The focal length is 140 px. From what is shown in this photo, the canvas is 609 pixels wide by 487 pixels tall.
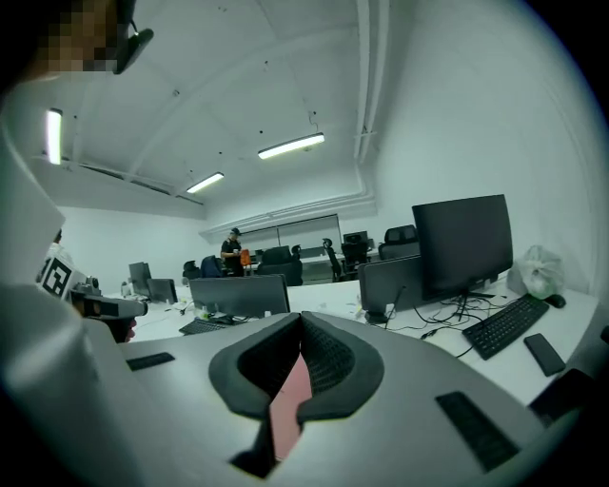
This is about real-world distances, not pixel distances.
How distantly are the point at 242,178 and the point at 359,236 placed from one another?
3545 millimetres

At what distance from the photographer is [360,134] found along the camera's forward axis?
2.003 meters

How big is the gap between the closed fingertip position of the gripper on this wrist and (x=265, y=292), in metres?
0.696

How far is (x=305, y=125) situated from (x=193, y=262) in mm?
3429

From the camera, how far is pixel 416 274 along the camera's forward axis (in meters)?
0.530

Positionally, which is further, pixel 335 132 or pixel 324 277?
pixel 324 277

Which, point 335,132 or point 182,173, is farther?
point 182,173

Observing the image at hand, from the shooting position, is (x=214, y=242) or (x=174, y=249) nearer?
(x=174, y=249)

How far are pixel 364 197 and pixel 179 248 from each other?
5.123 metres

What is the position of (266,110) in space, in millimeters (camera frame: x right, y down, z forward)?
(-610, -2210, 1910)

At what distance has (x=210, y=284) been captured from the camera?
843 millimetres

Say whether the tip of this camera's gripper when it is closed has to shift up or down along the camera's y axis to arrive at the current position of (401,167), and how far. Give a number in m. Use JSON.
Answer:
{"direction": "up", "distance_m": 1.158}

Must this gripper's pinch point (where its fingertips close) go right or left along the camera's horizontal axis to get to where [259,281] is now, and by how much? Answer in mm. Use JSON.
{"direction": "left", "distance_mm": 228}

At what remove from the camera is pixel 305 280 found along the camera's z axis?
12.137ft

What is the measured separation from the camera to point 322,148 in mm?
3106

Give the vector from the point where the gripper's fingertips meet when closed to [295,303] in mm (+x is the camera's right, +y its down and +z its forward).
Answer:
(-44, 378, 825)

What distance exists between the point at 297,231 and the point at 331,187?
1.499 metres

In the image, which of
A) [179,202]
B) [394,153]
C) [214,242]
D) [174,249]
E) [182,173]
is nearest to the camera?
[394,153]

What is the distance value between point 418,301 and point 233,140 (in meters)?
3.564

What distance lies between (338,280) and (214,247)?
4304 millimetres

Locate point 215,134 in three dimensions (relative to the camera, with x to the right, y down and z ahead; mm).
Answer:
(-1672, -2037, 2131)

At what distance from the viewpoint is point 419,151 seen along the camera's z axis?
4.077 feet

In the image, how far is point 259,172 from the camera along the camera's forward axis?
373.0 cm

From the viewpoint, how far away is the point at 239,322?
0.671 meters

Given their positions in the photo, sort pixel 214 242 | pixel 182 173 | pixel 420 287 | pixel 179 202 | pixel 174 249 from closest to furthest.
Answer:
pixel 420 287, pixel 182 173, pixel 174 249, pixel 179 202, pixel 214 242

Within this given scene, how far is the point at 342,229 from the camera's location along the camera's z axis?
3606 mm

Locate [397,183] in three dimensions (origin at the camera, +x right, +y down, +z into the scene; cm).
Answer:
(155.7, -95.3, 203.2)
